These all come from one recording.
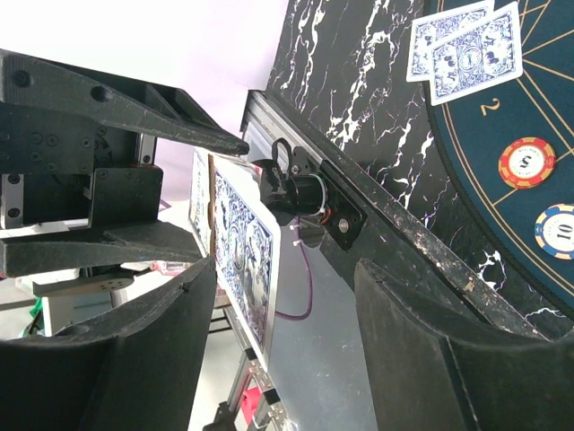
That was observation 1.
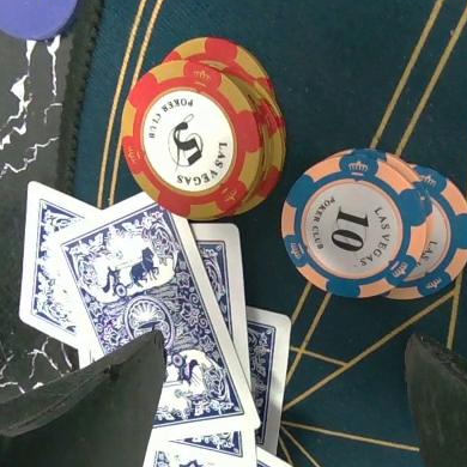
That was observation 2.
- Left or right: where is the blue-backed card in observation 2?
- Left.
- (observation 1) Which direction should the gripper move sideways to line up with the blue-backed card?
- Right.
